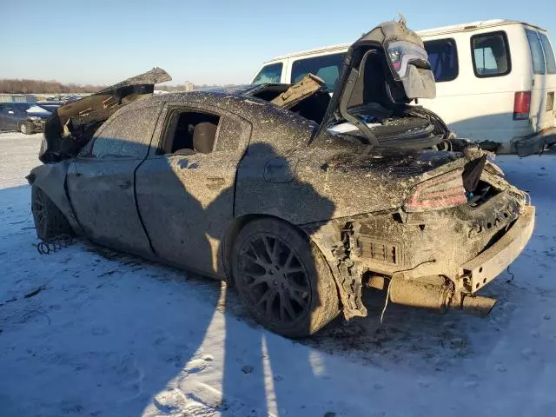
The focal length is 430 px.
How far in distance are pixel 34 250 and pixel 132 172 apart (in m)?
2.07

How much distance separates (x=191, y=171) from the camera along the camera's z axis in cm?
323

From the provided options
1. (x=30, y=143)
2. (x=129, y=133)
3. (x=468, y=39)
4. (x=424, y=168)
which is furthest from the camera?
(x=30, y=143)

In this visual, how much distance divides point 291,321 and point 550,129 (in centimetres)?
567

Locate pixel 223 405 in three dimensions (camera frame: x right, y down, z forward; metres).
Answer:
(-0.29, 1.07, 2.34)

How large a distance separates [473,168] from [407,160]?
637mm

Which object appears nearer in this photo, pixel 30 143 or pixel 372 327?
pixel 372 327

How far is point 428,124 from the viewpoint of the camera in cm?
351

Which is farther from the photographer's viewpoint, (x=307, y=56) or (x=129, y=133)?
(x=307, y=56)

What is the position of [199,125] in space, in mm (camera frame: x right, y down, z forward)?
(-668, -705, 3672)

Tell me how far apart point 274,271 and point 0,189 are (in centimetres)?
769

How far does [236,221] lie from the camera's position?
9.96 ft

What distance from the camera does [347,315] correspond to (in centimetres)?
267

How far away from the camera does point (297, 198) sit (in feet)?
8.72

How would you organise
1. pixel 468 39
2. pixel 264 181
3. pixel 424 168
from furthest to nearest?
pixel 468 39, pixel 264 181, pixel 424 168

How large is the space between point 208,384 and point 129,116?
2.55 metres

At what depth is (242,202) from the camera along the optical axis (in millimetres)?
2926

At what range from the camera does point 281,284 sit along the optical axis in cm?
290

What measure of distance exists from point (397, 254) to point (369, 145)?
78 centimetres

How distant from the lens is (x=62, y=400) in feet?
8.00

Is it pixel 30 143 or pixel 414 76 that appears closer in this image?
pixel 414 76

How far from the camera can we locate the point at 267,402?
7.70 feet

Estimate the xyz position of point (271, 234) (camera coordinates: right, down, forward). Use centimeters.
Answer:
(-4, 17, 284)
